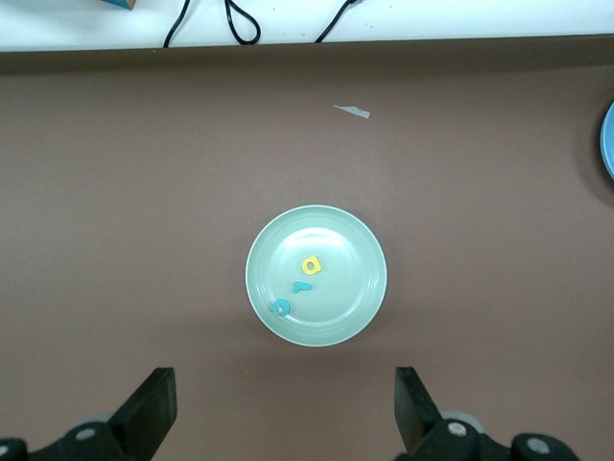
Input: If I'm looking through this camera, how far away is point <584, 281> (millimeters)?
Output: 542 mm
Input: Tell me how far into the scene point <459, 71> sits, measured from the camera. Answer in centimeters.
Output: 55.6 cm
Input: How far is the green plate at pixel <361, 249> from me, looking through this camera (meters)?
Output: 0.532 m
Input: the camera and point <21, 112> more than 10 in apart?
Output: Yep
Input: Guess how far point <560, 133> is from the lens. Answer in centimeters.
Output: 55.1 cm
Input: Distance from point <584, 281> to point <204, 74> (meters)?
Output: 0.643 m
